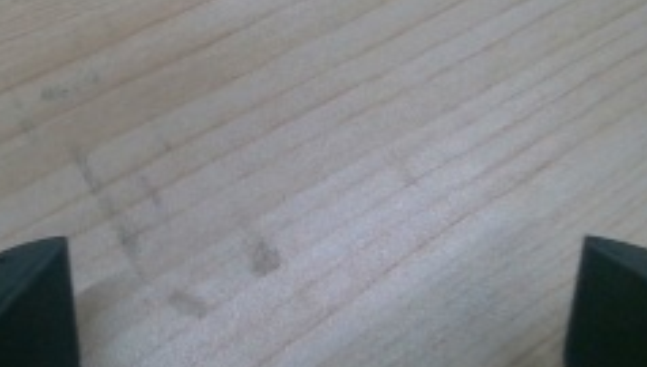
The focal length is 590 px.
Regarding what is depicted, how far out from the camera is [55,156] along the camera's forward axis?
4.66 inches

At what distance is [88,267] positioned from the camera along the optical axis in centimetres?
10.9

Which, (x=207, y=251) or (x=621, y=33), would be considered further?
(x=621, y=33)

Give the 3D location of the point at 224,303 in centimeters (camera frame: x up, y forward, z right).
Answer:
(-2.3, 11.0, -1.9)

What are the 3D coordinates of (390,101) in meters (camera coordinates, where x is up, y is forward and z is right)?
(0.018, 0.138, 0.015)

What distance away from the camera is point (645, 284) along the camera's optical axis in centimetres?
8.1

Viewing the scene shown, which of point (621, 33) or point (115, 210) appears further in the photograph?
point (621, 33)

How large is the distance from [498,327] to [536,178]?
0.118 ft

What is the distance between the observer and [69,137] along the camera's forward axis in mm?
121

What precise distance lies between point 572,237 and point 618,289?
45mm

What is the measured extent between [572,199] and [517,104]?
25 mm

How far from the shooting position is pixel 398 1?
152 mm

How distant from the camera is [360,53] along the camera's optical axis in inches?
5.62

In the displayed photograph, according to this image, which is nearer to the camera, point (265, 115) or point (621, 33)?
point (265, 115)

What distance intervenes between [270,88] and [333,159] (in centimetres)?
2.2

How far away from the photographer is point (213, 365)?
0.10 m

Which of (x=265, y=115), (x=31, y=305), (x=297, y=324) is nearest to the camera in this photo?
(x=31, y=305)

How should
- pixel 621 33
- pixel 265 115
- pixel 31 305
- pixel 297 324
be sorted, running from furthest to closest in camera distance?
pixel 621 33
pixel 265 115
pixel 297 324
pixel 31 305

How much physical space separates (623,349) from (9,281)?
3.30 inches

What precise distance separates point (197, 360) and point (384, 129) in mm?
64

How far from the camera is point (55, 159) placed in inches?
4.65

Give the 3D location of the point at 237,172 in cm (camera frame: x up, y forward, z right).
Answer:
(0.2, 12.3, -1.8)

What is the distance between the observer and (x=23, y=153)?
11.7cm
